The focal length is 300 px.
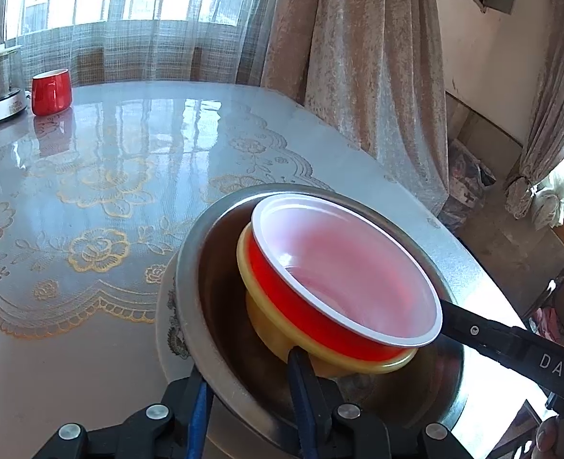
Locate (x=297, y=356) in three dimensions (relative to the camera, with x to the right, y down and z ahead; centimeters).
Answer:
(0.6, 4.6, 10.0)

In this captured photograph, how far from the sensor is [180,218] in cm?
27.3

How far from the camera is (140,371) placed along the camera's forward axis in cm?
15.0

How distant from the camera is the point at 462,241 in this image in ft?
6.461

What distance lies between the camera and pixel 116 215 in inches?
9.97

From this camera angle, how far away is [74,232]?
0.724ft

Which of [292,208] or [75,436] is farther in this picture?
[292,208]

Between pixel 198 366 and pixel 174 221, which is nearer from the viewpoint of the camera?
pixel 198 366

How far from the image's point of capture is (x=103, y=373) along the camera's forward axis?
0.140 metres

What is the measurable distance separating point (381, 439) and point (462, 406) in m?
0.096

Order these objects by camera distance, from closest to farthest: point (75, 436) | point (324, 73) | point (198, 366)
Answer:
point (75, 436) → point (198, 366) → point (324, 73)

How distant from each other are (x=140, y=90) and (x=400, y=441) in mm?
780

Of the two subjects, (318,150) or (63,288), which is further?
(318,150)

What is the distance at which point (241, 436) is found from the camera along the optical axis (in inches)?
3.74

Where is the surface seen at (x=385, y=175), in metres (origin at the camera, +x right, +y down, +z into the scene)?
(0.194, -0.105, 0.526)

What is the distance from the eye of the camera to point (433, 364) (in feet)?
0.480

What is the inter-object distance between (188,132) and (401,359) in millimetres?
442

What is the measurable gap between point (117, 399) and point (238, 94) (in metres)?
0.740

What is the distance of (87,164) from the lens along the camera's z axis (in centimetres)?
31.1

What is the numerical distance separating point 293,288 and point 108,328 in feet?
0.462

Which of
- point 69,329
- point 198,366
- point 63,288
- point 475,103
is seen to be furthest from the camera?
point 475,103

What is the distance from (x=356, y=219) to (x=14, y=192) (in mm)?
363

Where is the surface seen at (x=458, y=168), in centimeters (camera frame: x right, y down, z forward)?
(123.4, -46.9, 177.3)
